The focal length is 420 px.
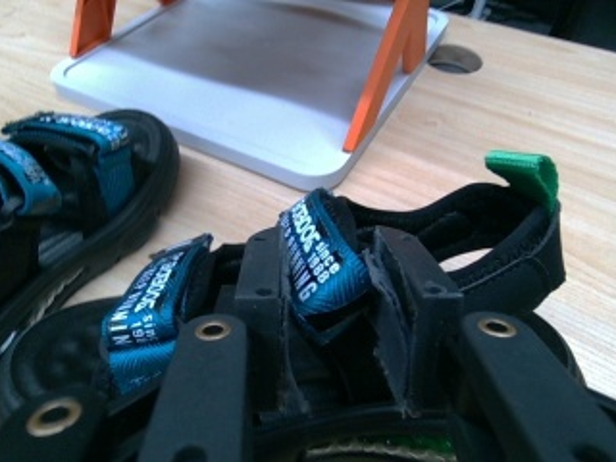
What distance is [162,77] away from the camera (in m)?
0.312

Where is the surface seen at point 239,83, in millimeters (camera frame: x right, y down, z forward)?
(-51, -110, 310)

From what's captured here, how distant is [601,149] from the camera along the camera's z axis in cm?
29.0

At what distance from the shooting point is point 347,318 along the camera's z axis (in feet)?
0.306

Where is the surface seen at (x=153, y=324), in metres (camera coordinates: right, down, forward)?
(-0.033, 0.020, 0.086)

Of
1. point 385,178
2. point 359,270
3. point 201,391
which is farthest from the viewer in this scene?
point 385,178

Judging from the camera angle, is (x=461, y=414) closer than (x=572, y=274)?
Yes

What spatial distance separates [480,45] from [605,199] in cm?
19.0

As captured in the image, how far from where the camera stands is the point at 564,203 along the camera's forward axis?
10.05 inches

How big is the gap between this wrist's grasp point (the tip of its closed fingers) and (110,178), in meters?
0.134

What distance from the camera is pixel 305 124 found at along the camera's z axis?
0.908 feet

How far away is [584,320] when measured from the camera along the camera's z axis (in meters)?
0.205

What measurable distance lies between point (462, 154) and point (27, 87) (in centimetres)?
32.5

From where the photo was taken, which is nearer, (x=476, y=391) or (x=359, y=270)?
(x=476, y=391)

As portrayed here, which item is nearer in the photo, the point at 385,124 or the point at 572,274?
the point at 572,274

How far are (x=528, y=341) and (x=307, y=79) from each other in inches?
11.08

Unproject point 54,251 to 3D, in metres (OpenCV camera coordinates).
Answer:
(-0.114, 0.009, 0.184)

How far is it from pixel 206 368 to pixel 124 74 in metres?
0.315

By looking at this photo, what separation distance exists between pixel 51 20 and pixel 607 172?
475 mm

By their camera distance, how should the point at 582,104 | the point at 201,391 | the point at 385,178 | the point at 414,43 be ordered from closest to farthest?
the point at 201,391, the point at 385,178, the point at 414,43, the point at 582,104

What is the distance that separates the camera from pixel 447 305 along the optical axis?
7.4 centimetres

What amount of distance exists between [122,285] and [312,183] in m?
0.118

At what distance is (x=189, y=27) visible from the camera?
1.188ft

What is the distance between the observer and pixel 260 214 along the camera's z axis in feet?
0.782

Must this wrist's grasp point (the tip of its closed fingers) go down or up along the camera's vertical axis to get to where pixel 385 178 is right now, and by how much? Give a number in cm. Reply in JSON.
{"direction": "up", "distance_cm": 4.1}

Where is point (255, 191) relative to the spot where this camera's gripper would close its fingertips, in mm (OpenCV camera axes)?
(-37, -32, 137)

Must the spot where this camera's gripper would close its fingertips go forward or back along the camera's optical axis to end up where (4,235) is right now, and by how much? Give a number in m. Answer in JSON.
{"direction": "forward", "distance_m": 0.036}
